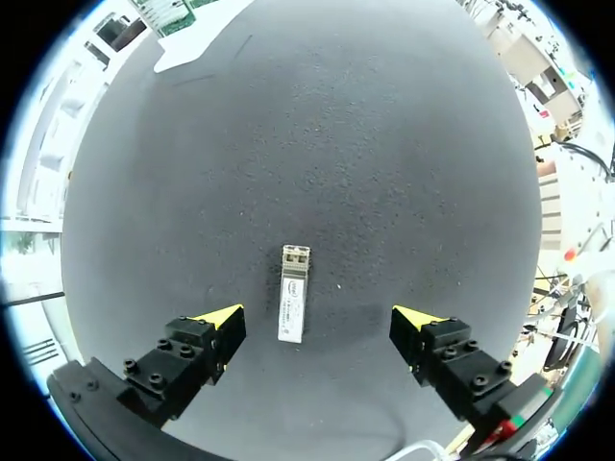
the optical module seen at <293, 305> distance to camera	0.10 metres
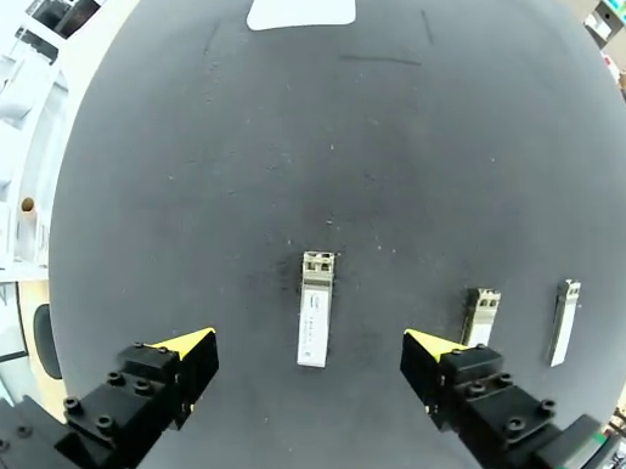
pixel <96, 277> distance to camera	0.14 metres
